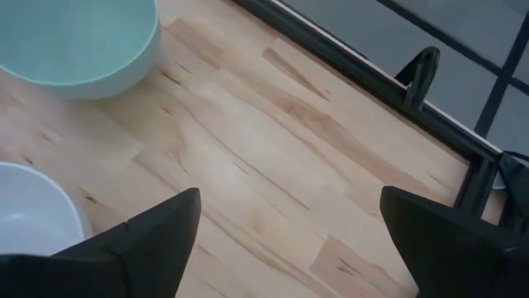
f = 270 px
Counting only the direction the gripper points, the white bowl at (45, 226) is ahead of the jaw tips by 4.4 inches.
For the fingertips to be even with the mint green bowl at (79, 45), the arm must advance 9.3 inches.
To be in line with the white bowl at (45, 226), the fingertips should slide 8.6 inches left.
The vertical component of the white bowl at (45, 226)'s offset from the gripper axis, in the wrist image, is 3.9 inches down.
Compared with the fingertips, the mint green bowl at (79, 45) sits off to the side by 9.0 inches left.
Looking through the wrist camera, the vertical separation between the gripper's forward line and the mint green bowl at (79, 45) is 2.4 inches up.
